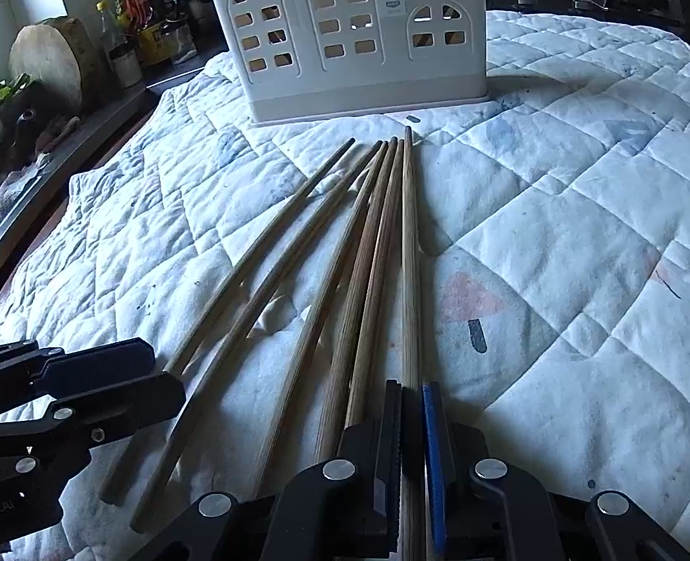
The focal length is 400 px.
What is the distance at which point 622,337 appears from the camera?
0.122m

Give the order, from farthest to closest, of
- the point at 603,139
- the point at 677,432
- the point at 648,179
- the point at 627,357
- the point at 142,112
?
1. the point at 142,112
2. the point at 603,139
3. the point at 648,179
4. the point at 627,357
5. the point at 677,432

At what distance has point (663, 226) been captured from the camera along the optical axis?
150mm

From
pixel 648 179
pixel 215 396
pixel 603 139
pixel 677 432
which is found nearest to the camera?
pixel 677 432

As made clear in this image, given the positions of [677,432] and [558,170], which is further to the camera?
[558,170]

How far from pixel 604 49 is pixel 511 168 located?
29.9cm

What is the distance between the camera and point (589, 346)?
0.124m

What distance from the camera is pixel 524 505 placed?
0.062 meters

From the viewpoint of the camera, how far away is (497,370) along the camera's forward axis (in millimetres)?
128

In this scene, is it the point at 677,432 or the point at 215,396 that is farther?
the point at 215,396

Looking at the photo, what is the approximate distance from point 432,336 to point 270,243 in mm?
98

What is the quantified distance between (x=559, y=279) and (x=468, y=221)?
5.2 cm

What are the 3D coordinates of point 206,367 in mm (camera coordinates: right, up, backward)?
(-60, -36, -159)

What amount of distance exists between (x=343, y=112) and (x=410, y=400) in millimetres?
230

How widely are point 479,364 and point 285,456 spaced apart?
2.94 inches

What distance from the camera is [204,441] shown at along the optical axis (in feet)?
0.446

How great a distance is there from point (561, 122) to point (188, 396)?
0.270m

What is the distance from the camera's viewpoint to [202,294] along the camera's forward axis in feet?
0.614

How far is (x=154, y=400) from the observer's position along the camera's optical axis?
0.418ft

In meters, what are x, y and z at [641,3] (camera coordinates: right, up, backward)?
(0.576, 0.594, -0.496)

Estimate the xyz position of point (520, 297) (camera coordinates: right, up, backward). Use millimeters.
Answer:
(69, -7, -145)

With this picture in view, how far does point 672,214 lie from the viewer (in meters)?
0.153

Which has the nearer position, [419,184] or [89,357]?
[89,357]
